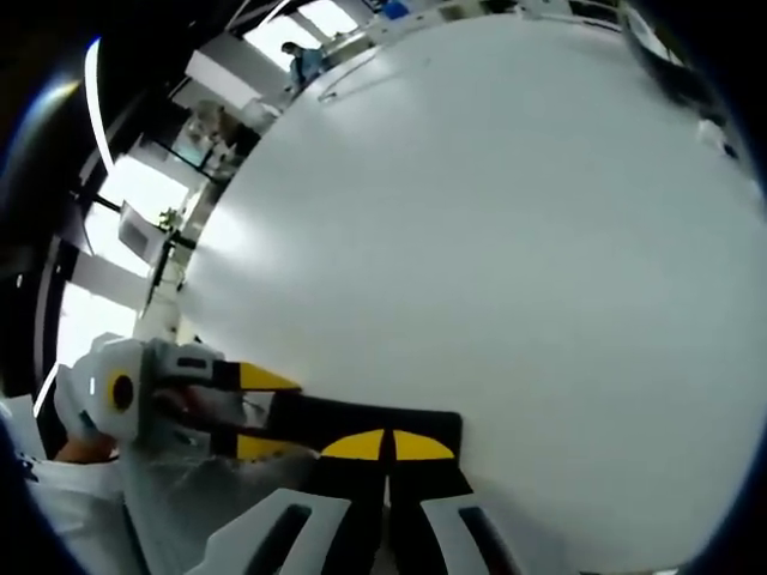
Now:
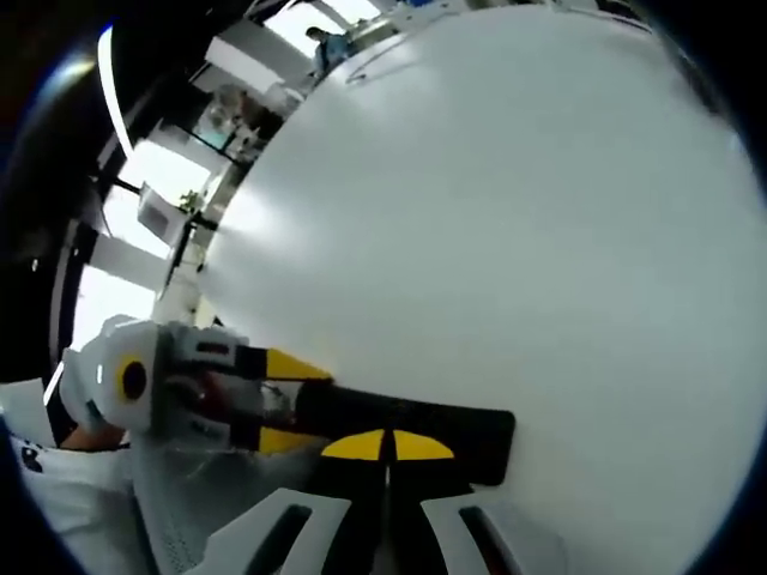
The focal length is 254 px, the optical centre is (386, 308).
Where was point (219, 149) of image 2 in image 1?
[197, 166]
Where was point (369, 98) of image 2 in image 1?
[346, 112]
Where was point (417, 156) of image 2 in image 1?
[388, 169]
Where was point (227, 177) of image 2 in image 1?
[204, 195]
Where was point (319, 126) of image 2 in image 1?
[294, 142]
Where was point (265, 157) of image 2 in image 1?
[242, 174]
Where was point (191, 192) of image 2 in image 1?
[170, 209]
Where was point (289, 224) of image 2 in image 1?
[266, 240]
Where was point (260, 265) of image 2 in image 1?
[238, 281]
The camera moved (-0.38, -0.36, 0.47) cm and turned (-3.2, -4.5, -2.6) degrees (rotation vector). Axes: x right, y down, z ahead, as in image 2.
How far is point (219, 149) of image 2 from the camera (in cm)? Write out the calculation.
Same point in image 1: (197, 166)
Lens distortion: too large to triangulate
Estimated depth ≈ 131.0 cm
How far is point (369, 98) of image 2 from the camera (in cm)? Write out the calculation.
Same point in image 1: (346, 112)
Lens distortion: too large to triangulate
Estimated depth ≈ 32.7 cm
